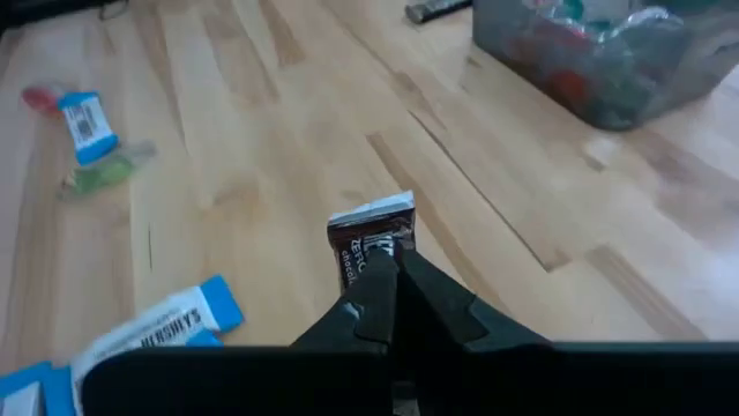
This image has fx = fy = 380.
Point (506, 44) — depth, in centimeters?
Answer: 32.3 cm
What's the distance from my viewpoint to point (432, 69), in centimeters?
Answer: 34.1 cm
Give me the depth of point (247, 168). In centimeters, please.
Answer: 28.1 cm
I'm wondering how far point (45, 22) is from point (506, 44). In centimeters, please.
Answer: 56.6 cm
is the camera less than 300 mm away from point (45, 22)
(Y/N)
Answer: N
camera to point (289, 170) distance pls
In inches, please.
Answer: 10.9 in
